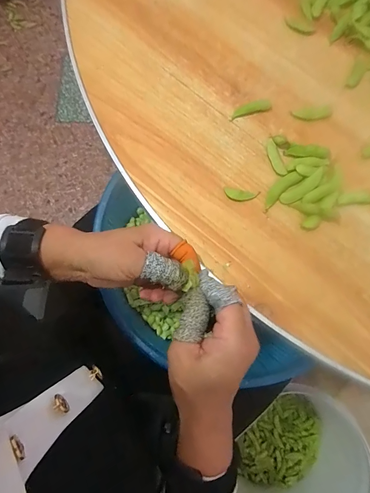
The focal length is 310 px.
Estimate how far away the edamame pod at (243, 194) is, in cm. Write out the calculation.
Opposite edges: (223, 188), (257, 195)
Physical size ≈ 3.7 cm
Size in pixels = √((257 - 223)² + (195 - 188)²) = 35 px
Distance = focal length × physical size / size in pixels = 310 × 3.7 / 35 = 32.8 cm
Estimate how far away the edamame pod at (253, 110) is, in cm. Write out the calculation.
Opposite edges: (230, 116), (271, 105)
Physical size ≈ 4.9 cm
Size in pixels = √((271 - 230)² + (116 - 105)²) = 42 px
Distance = focal length × physical size / size in pixels = 310 × 4.9 / 42 = 36.2 cm
